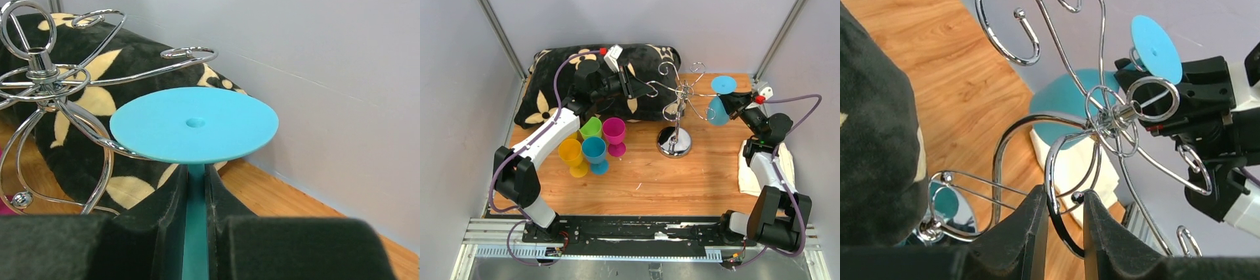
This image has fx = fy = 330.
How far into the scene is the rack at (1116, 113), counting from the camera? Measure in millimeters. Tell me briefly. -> Its depth is about 228 millimeters.
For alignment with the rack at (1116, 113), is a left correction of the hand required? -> no
